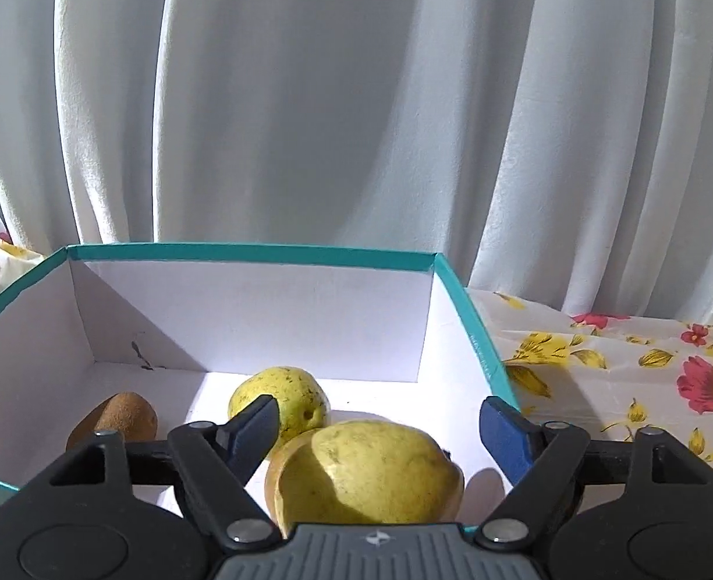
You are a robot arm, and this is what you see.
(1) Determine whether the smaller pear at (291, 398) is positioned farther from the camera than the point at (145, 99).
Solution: Nope
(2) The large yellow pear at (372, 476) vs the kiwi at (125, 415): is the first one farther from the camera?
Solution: Nope
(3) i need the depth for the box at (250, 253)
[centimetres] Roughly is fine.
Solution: 29 centimetres
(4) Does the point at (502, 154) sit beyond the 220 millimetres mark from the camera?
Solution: Yep
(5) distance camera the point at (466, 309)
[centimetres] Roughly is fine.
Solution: 23 centimetres
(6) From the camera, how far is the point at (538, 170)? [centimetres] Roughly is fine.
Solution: 38 centimetres
